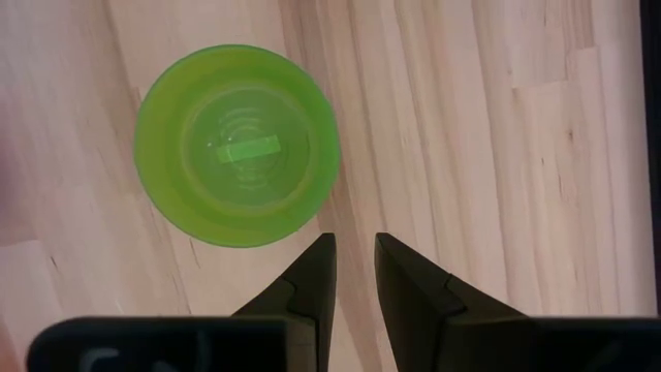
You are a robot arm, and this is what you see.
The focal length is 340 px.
### Please find the distance between the small round green plastic bowl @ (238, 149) and the gripper's fingertips. Measure in m. Reply in plain English.
Distance is 0.153 m.

